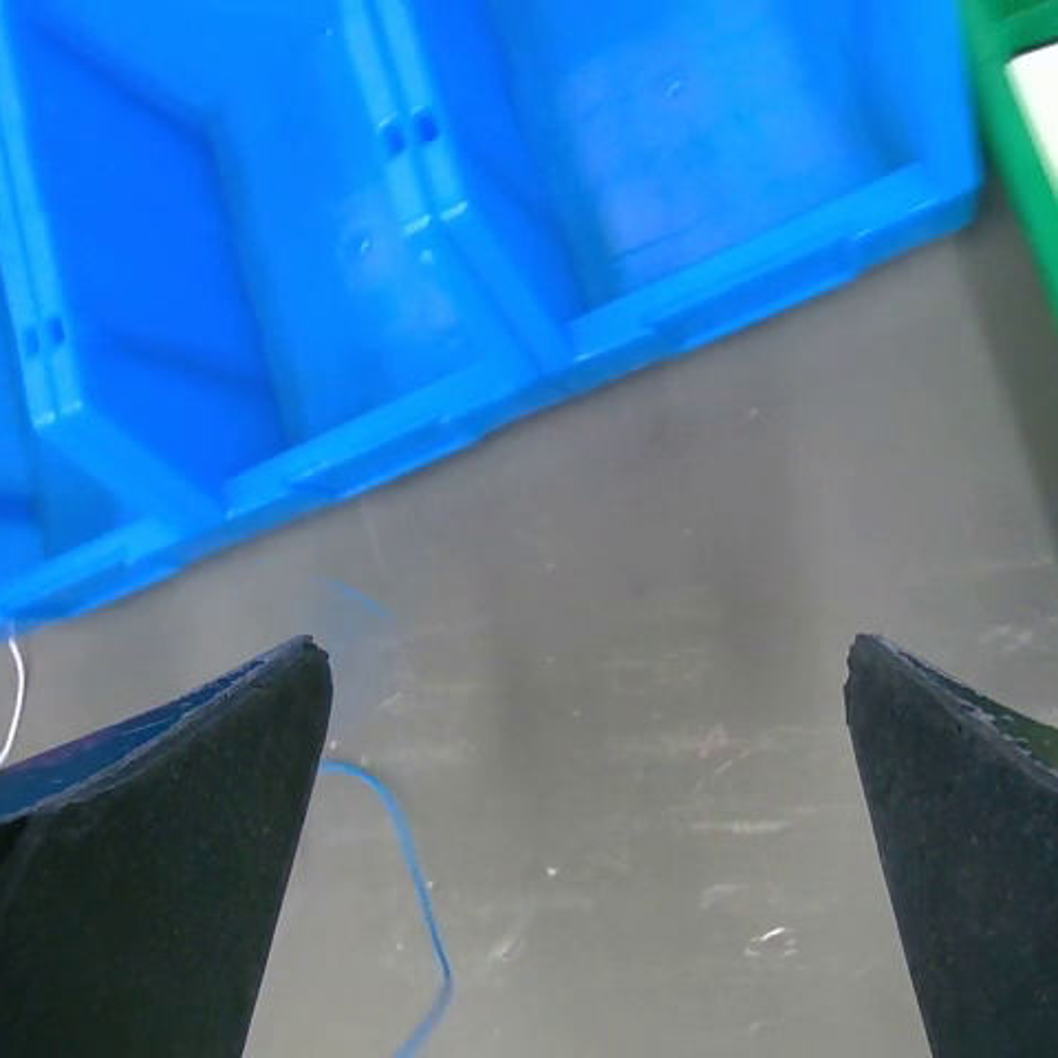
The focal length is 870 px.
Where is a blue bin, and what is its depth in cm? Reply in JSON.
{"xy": [655, 170], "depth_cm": 35.1}
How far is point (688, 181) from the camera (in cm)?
34.6
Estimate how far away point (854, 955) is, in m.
0.306
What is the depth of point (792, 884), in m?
0.314
